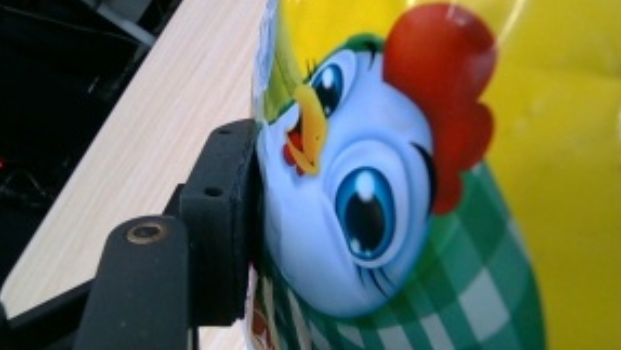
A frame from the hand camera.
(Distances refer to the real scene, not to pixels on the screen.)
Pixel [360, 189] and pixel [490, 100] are 0.02 meters apart.
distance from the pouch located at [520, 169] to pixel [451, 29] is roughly 0.02 meters
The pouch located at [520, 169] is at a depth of 0.05 meters.
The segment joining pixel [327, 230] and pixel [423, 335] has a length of 0.02 meters.
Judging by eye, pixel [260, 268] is 0.09 meters from the camera.
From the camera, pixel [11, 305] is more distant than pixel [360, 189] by 0.41 meters.
